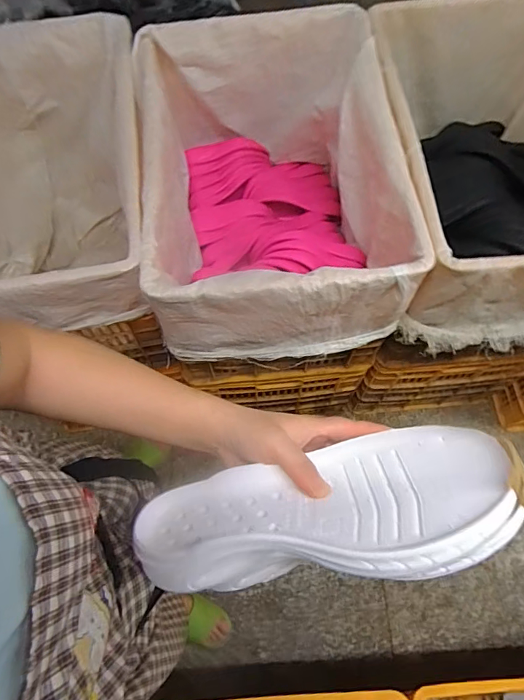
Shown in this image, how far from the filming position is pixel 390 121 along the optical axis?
848 mm

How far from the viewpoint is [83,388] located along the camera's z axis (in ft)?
1.211

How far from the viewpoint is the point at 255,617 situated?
3.917 feet

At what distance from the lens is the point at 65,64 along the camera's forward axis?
40.08 inches

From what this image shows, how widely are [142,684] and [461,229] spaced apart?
3.254 ft

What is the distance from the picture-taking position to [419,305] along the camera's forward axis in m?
0.809

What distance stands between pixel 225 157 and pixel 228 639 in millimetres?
1306

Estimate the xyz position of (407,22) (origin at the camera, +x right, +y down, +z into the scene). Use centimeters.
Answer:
(31.9, -71.9, 104.8)

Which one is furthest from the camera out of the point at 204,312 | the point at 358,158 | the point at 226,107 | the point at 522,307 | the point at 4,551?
the point at 226,107

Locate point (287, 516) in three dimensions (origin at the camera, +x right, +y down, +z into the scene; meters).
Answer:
(0.019, 0.127, 0.325)

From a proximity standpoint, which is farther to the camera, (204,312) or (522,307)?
(522,307)

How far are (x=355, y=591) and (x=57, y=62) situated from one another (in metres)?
1.506

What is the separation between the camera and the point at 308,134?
114.5 centimetres

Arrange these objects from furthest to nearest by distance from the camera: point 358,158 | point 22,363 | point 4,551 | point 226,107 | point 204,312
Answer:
point 226,107 → point 358,158 → point 204,312 → point 22,363 → point 4,551

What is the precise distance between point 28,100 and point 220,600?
4.599 ft

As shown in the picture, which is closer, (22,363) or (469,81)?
(22,363)

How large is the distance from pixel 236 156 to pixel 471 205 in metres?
0.589

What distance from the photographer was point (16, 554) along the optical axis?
0.219 metres

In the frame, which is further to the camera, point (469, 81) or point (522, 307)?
point (469, 81)

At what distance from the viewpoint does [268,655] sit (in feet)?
3.764

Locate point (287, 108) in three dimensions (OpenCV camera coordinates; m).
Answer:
(0.060, -0.593, 1.142)

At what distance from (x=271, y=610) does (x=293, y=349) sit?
0.803 metres

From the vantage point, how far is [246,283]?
2.269ft
